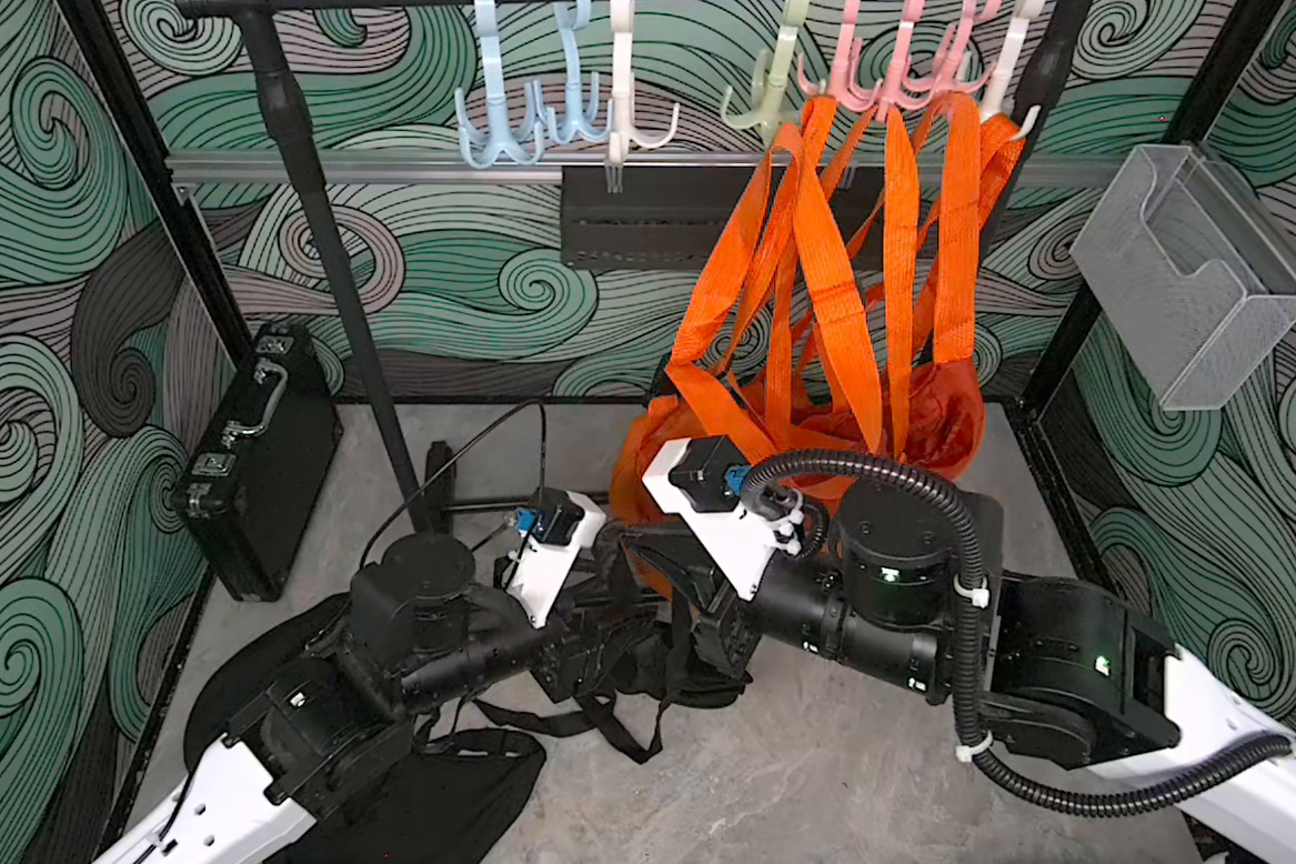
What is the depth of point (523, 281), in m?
1.135
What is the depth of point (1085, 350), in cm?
116.3
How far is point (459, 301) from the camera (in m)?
1.161
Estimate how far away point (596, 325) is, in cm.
119.2
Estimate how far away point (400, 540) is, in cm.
49.8
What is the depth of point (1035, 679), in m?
0.369
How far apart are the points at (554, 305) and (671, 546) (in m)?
0.749
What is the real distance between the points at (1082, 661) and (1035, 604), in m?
0.039
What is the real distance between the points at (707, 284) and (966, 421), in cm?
28.7
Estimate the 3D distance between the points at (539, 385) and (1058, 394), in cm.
79.9
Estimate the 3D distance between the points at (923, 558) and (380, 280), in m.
0.956
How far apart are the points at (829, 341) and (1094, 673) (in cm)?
36.7
